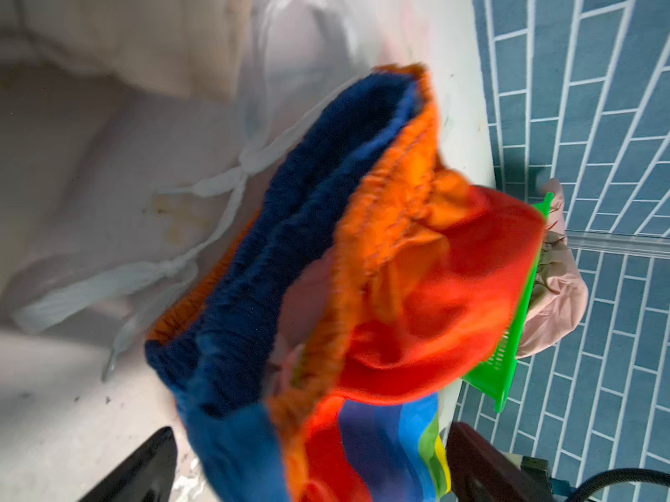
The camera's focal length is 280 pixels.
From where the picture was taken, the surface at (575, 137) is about 19 in away.
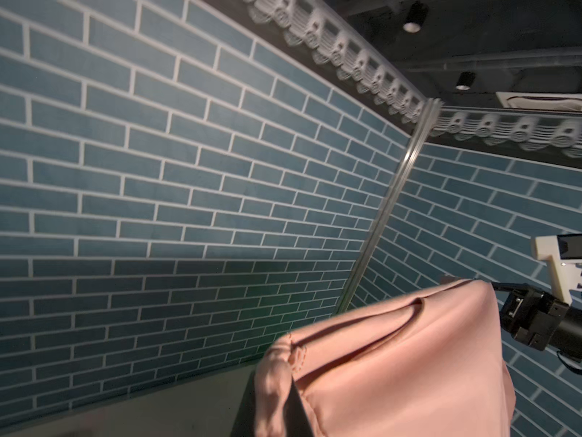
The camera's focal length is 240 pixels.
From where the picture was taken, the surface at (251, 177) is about 23 in away.
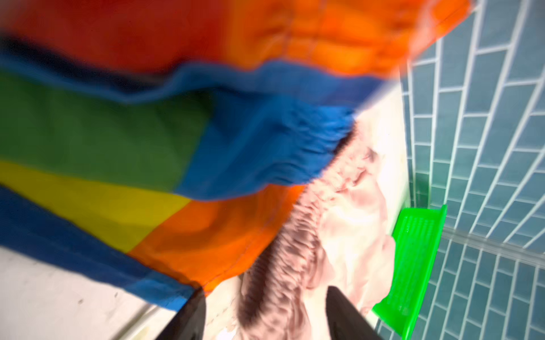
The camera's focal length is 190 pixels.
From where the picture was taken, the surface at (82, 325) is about 4 in away.
